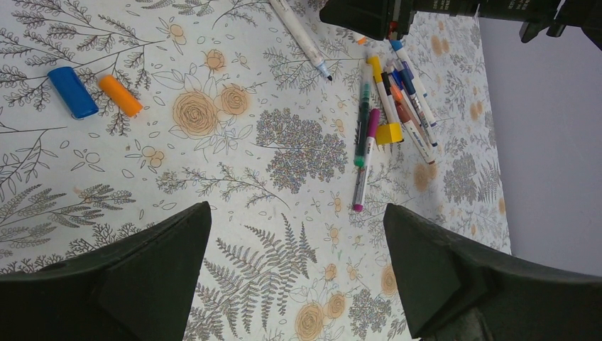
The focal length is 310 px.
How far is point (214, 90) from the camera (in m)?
0.28
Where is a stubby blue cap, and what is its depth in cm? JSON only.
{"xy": [65, 81], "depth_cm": 19.5}
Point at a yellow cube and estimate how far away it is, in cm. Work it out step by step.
Location: (390, 131)
Edges: (375, 136), (401, 131)
Span in the image = sqrt((401 - 375)^2 + (136 - 131)^2) = 26 px
Real span ≈ 3.4 cm
Distance = focal length * real span / span in the image = 310 * 3.4 / 26 = 40.5 cm
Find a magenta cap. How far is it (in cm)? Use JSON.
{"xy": [375, 113], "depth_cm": 41.1}
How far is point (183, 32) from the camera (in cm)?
26.1
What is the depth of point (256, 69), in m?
0.31
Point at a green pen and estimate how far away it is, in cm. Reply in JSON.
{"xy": [366, 70], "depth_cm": 41.7}
